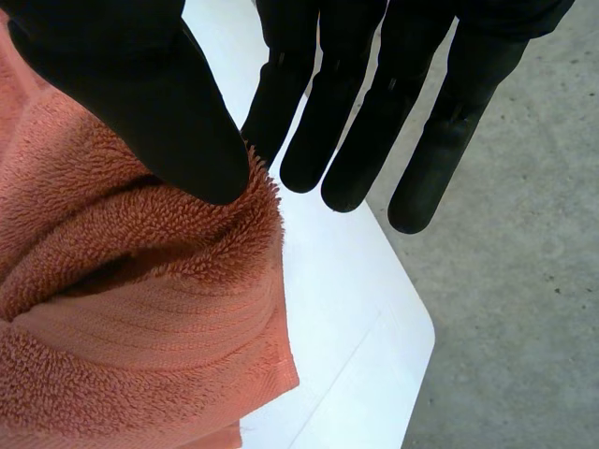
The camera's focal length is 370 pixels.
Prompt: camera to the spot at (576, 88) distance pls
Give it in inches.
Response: 20.2

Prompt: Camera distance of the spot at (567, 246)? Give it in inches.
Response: 22.2

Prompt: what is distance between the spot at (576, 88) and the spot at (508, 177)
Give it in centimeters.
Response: 14.6

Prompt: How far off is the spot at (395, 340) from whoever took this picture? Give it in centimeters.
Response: 54.4

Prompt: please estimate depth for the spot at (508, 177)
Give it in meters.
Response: 0.579

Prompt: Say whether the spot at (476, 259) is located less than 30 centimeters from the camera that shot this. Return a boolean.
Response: False

